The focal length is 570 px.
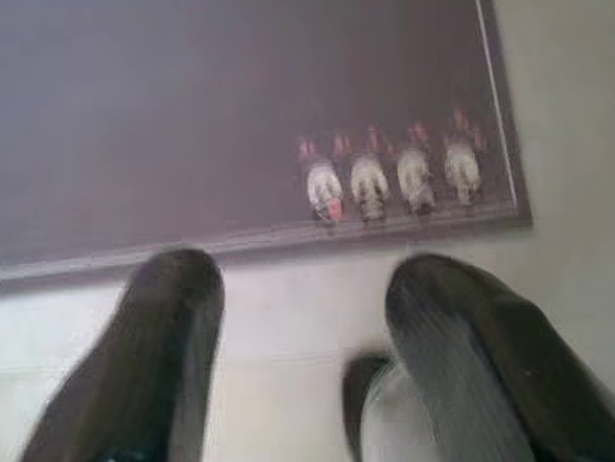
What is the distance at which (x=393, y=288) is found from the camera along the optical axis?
4.15 inches

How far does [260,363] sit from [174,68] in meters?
0.34

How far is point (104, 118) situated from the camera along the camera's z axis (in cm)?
64.1

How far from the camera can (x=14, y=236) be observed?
63.4cm

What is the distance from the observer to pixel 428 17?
638mm

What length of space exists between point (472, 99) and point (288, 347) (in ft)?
1.09

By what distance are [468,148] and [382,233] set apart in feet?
0.42

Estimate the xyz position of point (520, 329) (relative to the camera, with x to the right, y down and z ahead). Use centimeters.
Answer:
(2.6, 1.2, 7.1)

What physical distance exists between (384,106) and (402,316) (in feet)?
1.82

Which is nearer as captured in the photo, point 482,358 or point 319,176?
point 482,358

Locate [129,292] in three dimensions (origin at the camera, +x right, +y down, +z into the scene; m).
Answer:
(-0.025, 0.009, 0.079)

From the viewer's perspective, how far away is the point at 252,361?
1.990 feet

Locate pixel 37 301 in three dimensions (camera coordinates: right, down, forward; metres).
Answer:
(-0.302, 0.078, 0.620)

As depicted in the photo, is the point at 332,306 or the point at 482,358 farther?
the point at 332,306

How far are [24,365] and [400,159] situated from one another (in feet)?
1.55

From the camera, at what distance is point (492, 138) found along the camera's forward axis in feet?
2.04

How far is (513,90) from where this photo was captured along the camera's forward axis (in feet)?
2.06

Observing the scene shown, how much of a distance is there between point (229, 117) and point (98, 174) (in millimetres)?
162

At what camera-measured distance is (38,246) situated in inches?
24.83

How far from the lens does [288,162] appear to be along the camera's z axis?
2.061 ft

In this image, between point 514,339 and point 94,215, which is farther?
point 94,215
